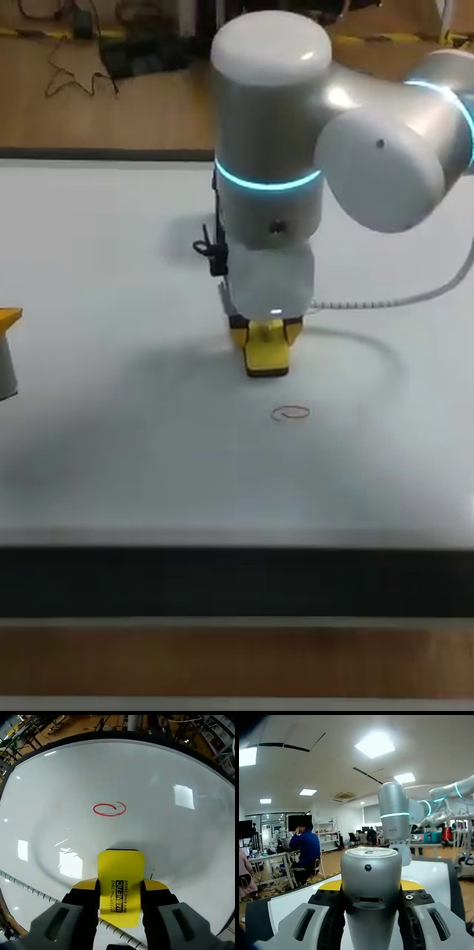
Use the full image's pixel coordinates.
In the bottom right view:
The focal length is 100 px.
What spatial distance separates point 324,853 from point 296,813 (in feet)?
9.382

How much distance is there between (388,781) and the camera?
3.177 metres

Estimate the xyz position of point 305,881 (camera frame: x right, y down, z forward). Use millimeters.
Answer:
(-1036, 926, 1685)

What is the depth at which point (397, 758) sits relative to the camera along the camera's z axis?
1839mm

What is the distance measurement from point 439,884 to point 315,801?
541.9 centimetres

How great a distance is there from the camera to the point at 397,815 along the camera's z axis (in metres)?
0.293

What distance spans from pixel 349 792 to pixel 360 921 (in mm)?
4502

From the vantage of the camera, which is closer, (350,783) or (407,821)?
(407,821)

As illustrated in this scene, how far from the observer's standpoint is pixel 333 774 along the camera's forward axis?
8.439 ft

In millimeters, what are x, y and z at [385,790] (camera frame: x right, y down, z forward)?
(88, -136, 305)

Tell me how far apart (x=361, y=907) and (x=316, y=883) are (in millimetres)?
522

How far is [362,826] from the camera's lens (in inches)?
251.53

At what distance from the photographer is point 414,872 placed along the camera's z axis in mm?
492

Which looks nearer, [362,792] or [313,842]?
[313,842]

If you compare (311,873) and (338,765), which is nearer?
(311,873)

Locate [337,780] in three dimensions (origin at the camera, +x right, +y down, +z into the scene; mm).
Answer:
(-655, -1659, 2999)

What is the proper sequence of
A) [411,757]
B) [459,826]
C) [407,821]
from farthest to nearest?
[459,826] > [411,757] > [407,821]

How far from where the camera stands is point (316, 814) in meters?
4.959

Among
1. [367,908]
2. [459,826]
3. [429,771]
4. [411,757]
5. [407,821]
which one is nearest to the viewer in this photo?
[367,908]

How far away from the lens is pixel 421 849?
2.968 meters

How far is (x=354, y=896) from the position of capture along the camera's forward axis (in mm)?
71

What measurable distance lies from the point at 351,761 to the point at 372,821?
4128 mm

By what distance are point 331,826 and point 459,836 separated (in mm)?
6298
